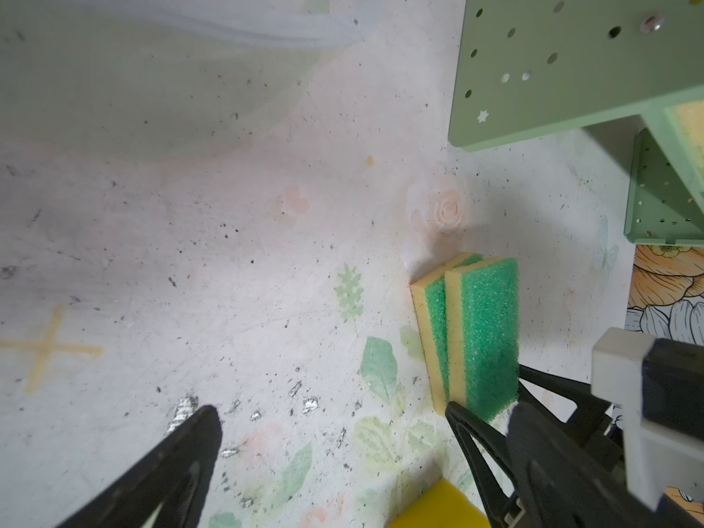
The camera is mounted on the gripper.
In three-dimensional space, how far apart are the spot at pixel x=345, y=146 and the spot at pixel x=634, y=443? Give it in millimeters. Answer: It comes to 222 mm.
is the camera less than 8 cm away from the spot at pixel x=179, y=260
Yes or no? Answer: No.
